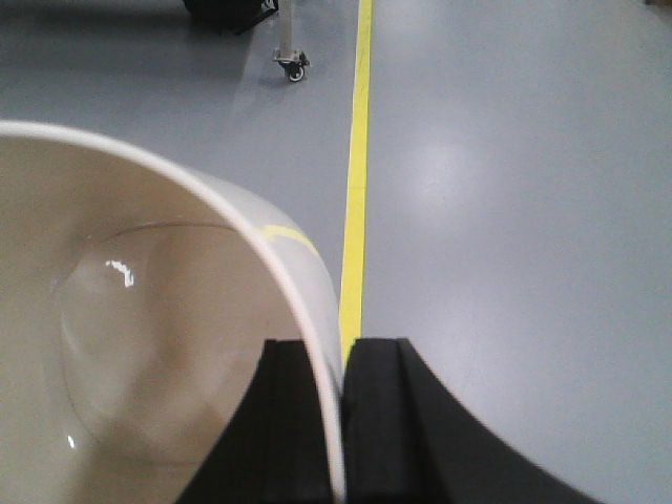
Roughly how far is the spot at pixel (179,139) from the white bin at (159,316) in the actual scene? roughly 1.51 m
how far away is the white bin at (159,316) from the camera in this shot The depth is 0.19 m.
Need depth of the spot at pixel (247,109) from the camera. 1.71 m from the camera.
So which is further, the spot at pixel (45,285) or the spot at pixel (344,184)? My answer is the spot at pixel (344,184).
